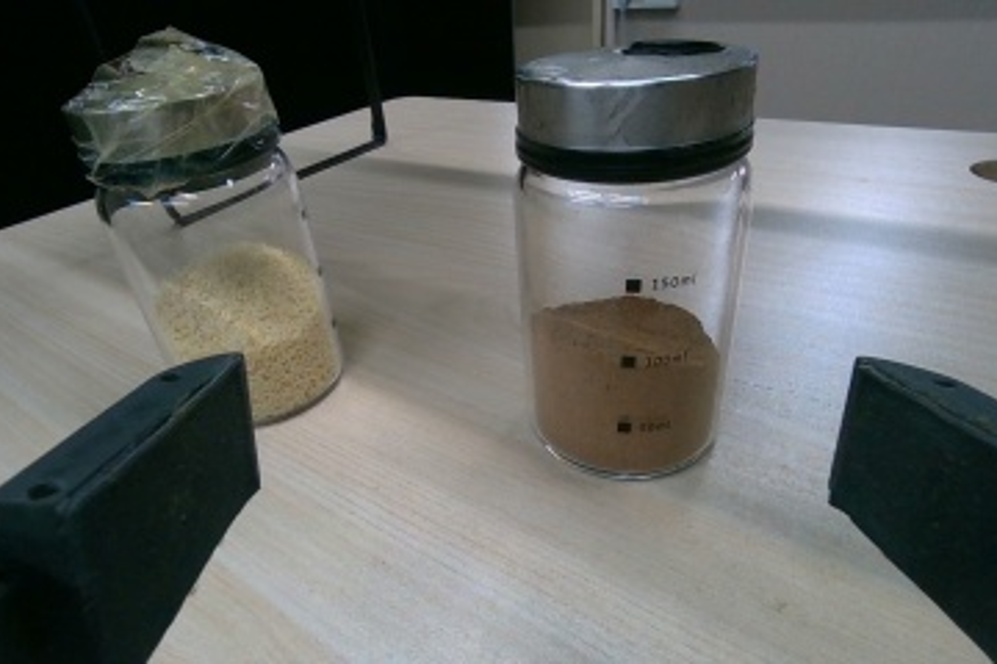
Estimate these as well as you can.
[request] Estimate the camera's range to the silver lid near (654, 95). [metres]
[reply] That's 0.118 m.
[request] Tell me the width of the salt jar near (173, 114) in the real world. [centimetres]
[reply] Something like 5.6 cm.
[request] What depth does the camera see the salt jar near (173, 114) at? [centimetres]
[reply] Approximately 15.6 cm.
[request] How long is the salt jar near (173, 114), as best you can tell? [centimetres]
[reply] I'd guess 12.2 cm.
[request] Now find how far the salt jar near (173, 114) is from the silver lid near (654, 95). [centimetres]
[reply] 12.1 cm or so.
